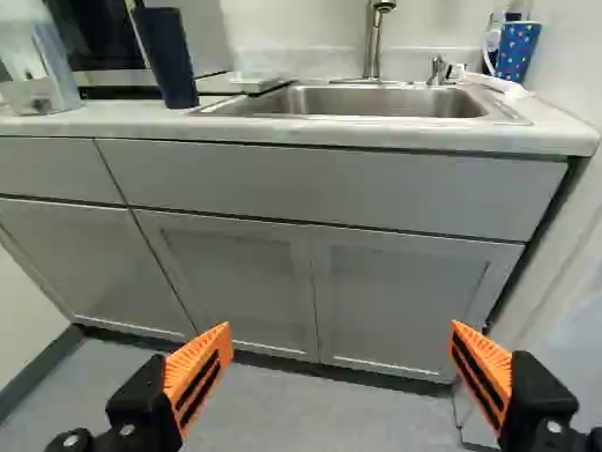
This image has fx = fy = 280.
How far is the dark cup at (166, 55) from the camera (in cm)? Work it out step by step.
True size ≈ 7.7 cm
Edge pixels: (148, 60), (188, 51)
Size in pixels = √((188 − 148)² + (60 − 51)²) = 41 px
Distance = focal length × true size ÷ size in pixels = 280 × 7.7 ÷ 41 = 52.6 cm
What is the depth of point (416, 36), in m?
0.83
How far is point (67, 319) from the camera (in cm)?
108.8
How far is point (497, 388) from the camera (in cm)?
12.4
